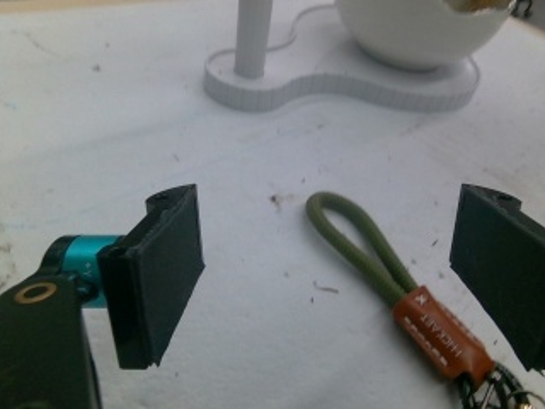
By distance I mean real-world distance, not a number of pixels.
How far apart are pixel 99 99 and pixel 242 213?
0.395 ft

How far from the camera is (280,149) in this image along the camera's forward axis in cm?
21.9

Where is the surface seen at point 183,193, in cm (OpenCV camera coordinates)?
(-2.3, -0.3, 9.9)

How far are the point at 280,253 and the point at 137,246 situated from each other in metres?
0.100

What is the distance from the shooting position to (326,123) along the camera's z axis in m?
0.245

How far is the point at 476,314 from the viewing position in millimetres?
159

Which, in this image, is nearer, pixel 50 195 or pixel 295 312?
pixel 295 312

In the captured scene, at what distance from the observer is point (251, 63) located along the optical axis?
0.240 meters

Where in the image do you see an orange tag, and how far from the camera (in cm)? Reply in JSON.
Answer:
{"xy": [443, 338], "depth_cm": 13.6}

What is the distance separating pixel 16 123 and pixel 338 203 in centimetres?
17.5

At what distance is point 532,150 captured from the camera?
0.263 m

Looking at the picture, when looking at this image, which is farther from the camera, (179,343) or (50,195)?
(50,195)

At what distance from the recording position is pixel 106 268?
72 millimetres

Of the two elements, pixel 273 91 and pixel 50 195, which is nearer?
pixel 50 195

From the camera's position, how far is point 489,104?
305 mm

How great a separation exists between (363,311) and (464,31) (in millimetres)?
208

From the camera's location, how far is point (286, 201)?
0.626ft

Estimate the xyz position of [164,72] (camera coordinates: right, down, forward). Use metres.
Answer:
(-0.074, -0.091, 0.259)
